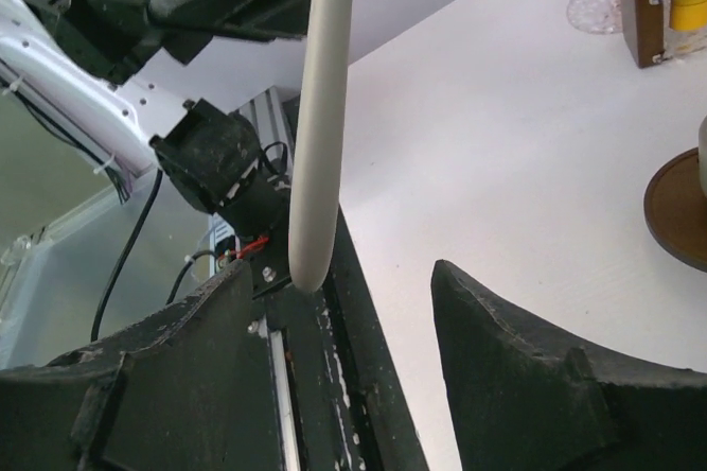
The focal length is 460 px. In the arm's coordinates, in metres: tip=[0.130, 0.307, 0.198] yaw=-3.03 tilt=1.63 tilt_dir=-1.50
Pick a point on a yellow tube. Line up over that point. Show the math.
Yellow tube: pixel (691, 6)
Where the gripper would land: (500, 436)
Gap right in the image ≈ 0.233 m
Gap up in the image ≈ 0.284 m
Image right, in the arm's axes = (cos(yaw), sin(yaw)) = (cos(-3.03), sin(-3.03)) = (-0.994, -0.111)
Image up, in the arm's axes = (-sin(yaw), cos(yaw)) = (0.111, -0.994)
Move = gap right × image right + gap up × image up = 0.233 × (-0.994, -0.111) + 0.284 × (0.111, -0.994) = (-0.200, -0.308) m
Target = tip + move = (0.130, 0.307) + (-0.200, -0.308) = (-0.070, -0.001) m
Distance to move = √((-0.200)² + (-0.308)²) = 0.367 m
Lined up to begin with (within 0.02 m)? 0.367 ≥ 0.02, so no
